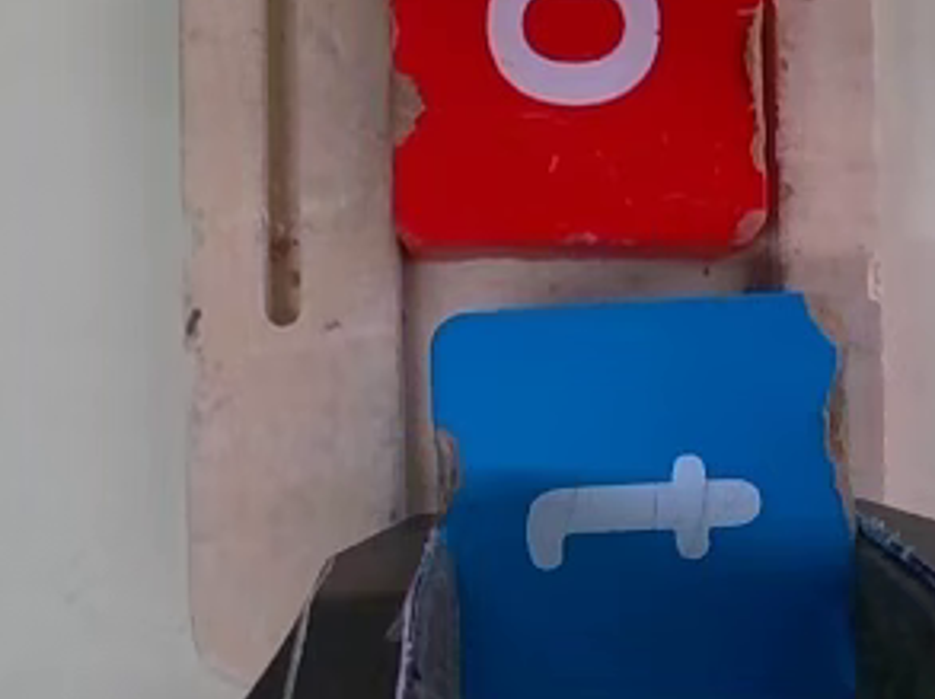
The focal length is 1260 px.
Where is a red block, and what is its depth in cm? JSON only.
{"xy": [572, 14], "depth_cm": 9.9}
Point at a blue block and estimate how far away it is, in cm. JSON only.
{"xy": [652, 534], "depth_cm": 9.0}
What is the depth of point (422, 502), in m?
0.103
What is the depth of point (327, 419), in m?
0.104
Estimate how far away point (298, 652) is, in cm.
7.5
